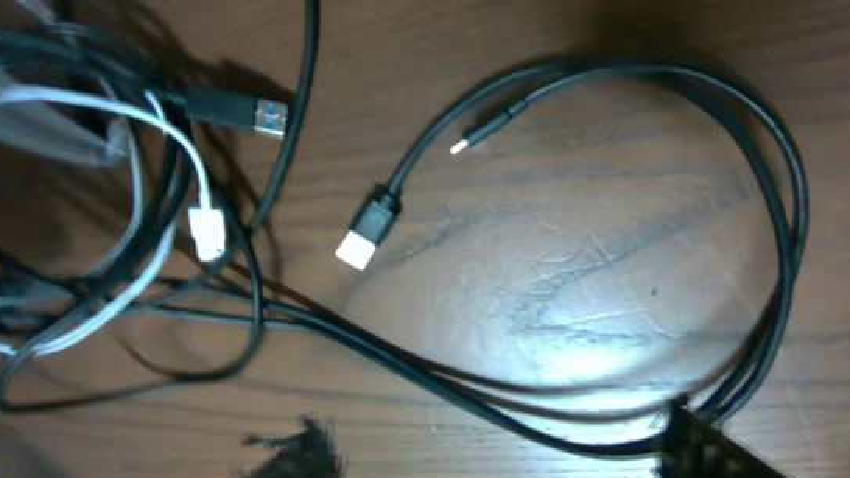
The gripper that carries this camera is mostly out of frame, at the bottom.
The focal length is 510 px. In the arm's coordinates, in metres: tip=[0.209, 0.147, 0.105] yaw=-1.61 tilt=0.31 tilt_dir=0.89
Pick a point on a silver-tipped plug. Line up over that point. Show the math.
Silver-tipped plug: pixel (365, 240)
Spot straight below the gripper: (557, 296)
Gap right in the picture ≈ -0.081 m
Gap up in the picture ≈ 0.021 m
Picture right, in the arm's axes = (cos(yaw), sin(yaw)) = (cos(-1.61), sin(-1.61)) = (-0.039, -0.999)
Picture up, in the arm's axes = (-sin(yaw), cos(yaw)) = (0.999, -0.039)
Move = gap right × picture right + gap up × picture up = -0.081 × (-0.039, -0.999) + 0.021 × (0.999, -0.039) = (0.024, 0.080) m
Goal = tip + move = (0.209, 0.147) + (0.024, 0.080) = (0.233, 0.227) m
Distance to move = √(0.024² + 0.080²) = 0.084 m
Lined up before the move (within 0.02 m)? 0.084 ≥ 0.02, so no
